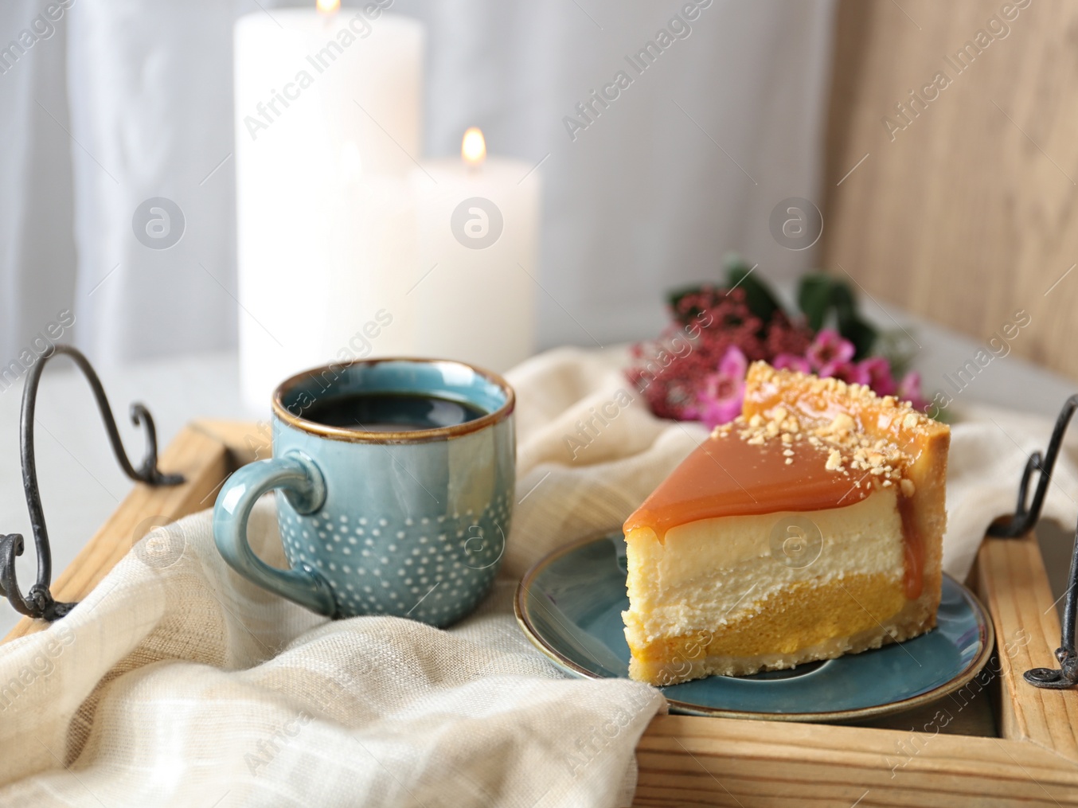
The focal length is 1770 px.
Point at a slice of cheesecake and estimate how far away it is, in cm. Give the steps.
Position in the image: (790, 533)
Endpoints: (630, 648), (946, 426)
Apparent size = sqrt((946 - 630)^2 + (648 - 426)^2) = 386 px
Actual size ≈ 13.1 cm
Depth = focal length * actual size / apparent size = 1770 * 13.1 / 386 = 60.1 cm
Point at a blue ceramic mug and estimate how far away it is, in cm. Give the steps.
Position in the image: (381, 489)
Endpoints: (233, 567), (511, 423)
Apparent size = sqrt((511 - 233)^2 + (567 - 423)^2) = 313 px
Actual size ≈ 10.7 cm
Depth = focal length * actual size / apparent size = 1770 * 10.7 / 313 = 60.5 cm
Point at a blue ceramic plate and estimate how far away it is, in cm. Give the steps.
Position in the image: (804, 691)
Endpoints: (517, 610), (968, 680)
Apparent size = sqrt((968 - 517)^2 + (680 - 610)^2) = 456 px
Actual size ≈ 15.4 cm
Depth = focal length * actual size / apparent size = 1770 * 15.4 / 456 = 59.8 cm
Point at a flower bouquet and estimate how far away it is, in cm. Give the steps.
Position in the image: (762, 334)
Endpoints: (634, 355), (897, 337)
Apparent size = sqrt((897 - 634)^2 + (355 - 337)^2) = 264 px
Actual size ≈ 12.4 cm
Depth = focal length * actual size / apparent size = 1770 * 12.4 / 264 = 83.1 cm
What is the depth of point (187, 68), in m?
0.924
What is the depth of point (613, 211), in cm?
114.5
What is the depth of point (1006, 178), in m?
0.993
